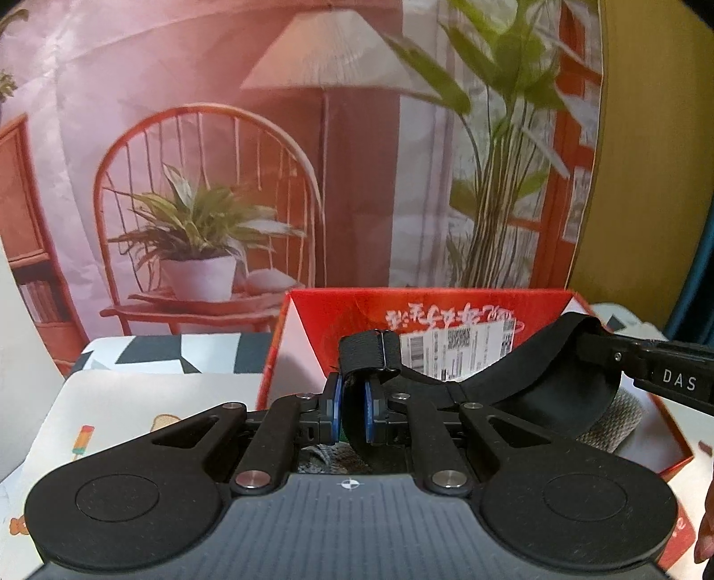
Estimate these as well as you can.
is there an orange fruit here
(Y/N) N
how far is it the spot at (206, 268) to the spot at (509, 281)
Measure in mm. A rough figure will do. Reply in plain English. The spot at (509, 281) lies at a distance from the spot at (206, 268) of about 567 mm.
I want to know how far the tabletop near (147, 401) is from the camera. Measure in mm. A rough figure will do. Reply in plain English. In camera coordinates, the tabletop near (147, 401) has a depth of 337 mm.
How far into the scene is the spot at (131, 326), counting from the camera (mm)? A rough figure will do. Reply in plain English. The spot at (131, 326) lies at roughly 581 mm from the camera.
